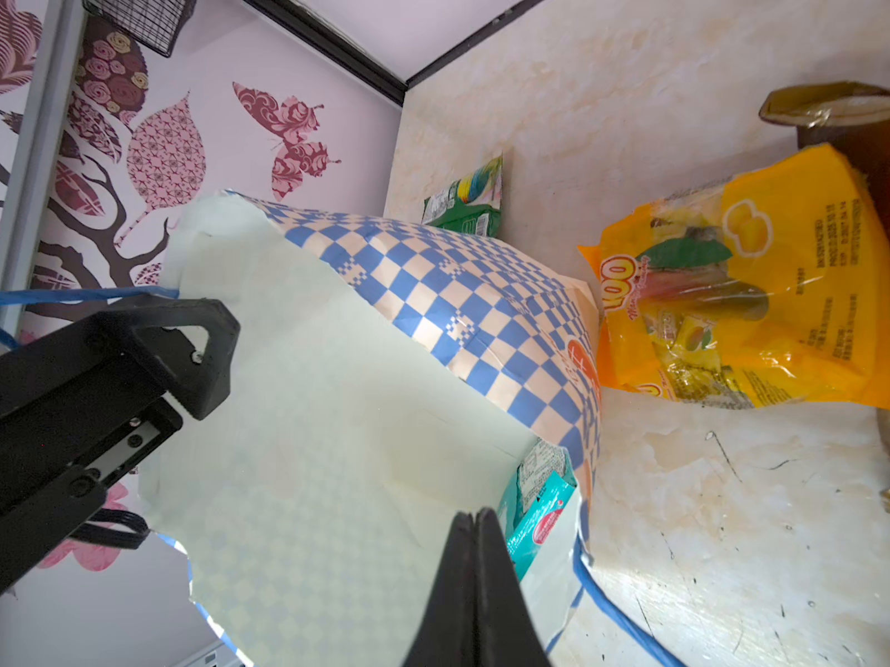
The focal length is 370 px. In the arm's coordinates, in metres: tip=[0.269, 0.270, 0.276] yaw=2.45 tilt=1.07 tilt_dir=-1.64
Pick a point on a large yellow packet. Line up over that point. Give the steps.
Large yellow packet: pixel (747, 274)
Going straight down, the gripper lands at: (738, 478)
Error right in the picture ≈ 0.042 m
Error up in the picture ≈ 0.112 m
Picture right, in the arm's axes = (cos(yaw), sin(yaw)) = (cos(2.45), sin(2.45)) = (-0.770, 0.638)
Picture up, in the arm's axes = (-sin(yaw), cos(yaw)) = (-0.638, -0.770)
Move = error right * picture right + error up * picture up = 0.042 * (-0.770, 0.638) + 0.112 * (-0.638, -0.770) = (-0.104, -0.059) m
New position = tip + move = (0.269, 0.270) + (-0.104, -0.059) = (0.165, 0.211) m
Length of the move = sqrt((-0.104)^2 + (-0.059)^2) = 0.120 m
Already lined up (within 0.02 m)? 0.120 >= 0.02, so no
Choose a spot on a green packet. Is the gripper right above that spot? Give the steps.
Green packet: pixel (465, 207)
Going straight down, the gripper lands at: (738, 478)
Error right in the picture ≈ -0.232 m
Error up in the picture ≈ 0.301 m
Picture right, in the arm's axes = (cos(yaw), sin(yaw)) = (cos(2.45), sin(2.45)) = (-0.770, 0.638)
Picture up, in the arm's axes = (-sin(yaw), cos(yaw)) = (-0.638, -0.770)
Move = error right * picture right + error up * picture up = -0.232 * (-0.770, 0.638) + 0.301 * (-0.638, -0.770) = (-0.013, -0.380) m
New position = tip + move = (0.269, 0.270) + (-0.013, -0.380) = (0.256, -0.110) m
Length of the move = sqrt((-0.013)^2 + (-0.380)^2) = 0.380 m
Lined up (within 0.02 m)? 0.380 >= 0.02, so no
